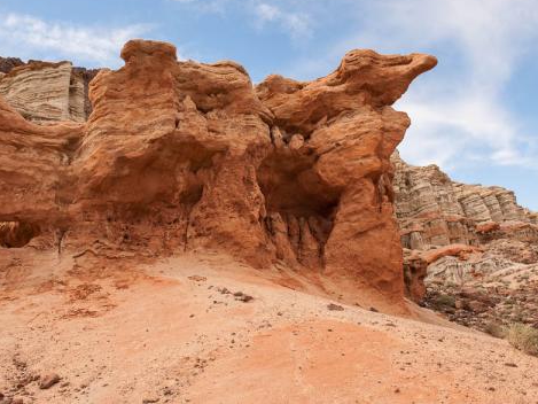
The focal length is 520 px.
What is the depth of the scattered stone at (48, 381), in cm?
729.3
